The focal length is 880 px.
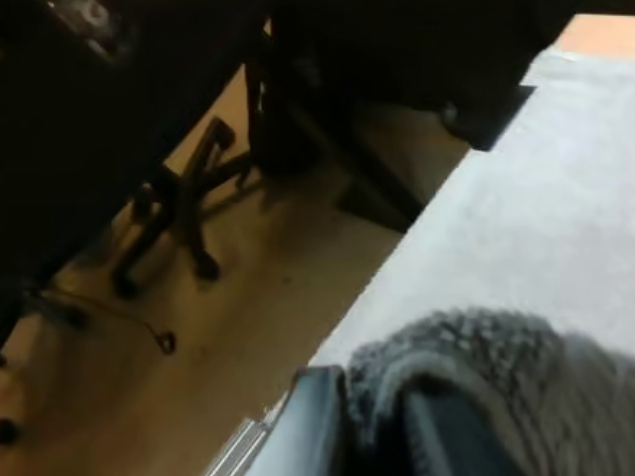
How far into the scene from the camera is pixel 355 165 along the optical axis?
1640 mm

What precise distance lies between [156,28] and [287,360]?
2.440 feet

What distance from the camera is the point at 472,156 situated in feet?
2.415

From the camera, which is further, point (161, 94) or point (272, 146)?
point (272, 146)

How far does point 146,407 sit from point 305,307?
1.478 ft

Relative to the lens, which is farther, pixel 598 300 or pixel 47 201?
pixel 47 201

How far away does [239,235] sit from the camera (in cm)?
214.7

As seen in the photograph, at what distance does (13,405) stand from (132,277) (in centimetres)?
45.2

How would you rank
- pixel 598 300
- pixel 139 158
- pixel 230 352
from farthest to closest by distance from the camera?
1. pixel 230 352
2. pixel 139 158
3. pixel 598 300

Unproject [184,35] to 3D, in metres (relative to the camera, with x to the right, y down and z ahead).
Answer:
(-0.186, -0.283, 1.237)

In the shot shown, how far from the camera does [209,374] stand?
190.3 cm

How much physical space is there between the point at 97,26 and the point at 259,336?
767 millimetres

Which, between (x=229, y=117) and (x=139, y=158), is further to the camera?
(x=229, y=117)

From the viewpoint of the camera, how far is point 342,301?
176.0 cm

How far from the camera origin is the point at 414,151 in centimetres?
180.1

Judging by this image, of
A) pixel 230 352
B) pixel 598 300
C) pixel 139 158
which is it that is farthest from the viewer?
pixel 230 352

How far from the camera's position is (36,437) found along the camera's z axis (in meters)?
2.173

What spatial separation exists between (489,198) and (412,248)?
7.3 centimetres

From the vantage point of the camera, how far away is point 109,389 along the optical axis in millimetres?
2108

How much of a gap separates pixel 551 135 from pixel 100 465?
1535 mm

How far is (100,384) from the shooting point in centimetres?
214.4

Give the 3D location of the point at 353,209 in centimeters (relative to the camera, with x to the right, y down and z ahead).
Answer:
(7.9, -6.3, 191.1)

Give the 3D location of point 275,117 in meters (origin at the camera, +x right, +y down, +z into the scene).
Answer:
(-0.097, -0.277, 2.031)
